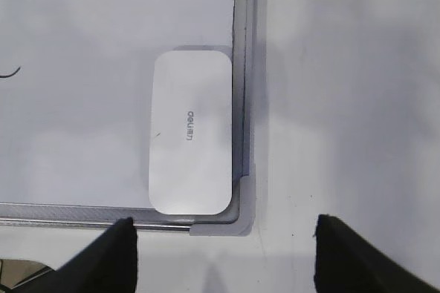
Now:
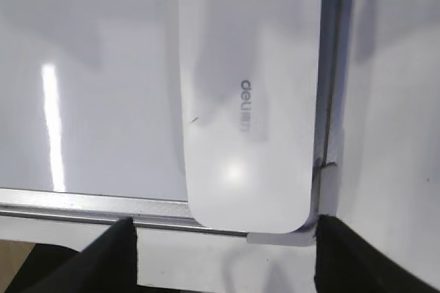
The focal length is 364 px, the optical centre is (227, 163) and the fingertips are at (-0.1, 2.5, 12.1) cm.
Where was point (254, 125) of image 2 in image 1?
[195, 137]
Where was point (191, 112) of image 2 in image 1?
[156, 129]
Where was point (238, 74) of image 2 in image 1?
[185, 108]
